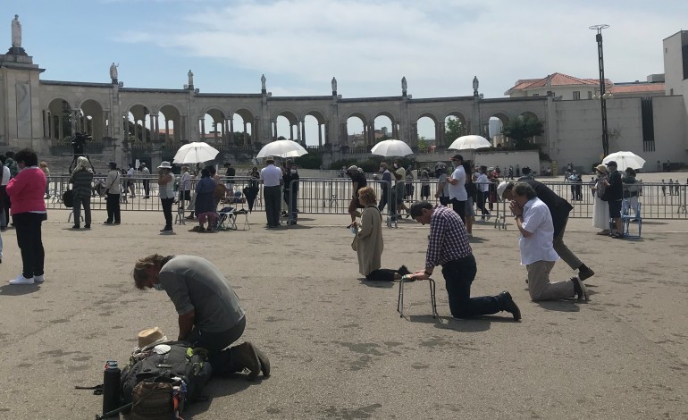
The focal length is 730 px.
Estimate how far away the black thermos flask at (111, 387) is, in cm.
479.7
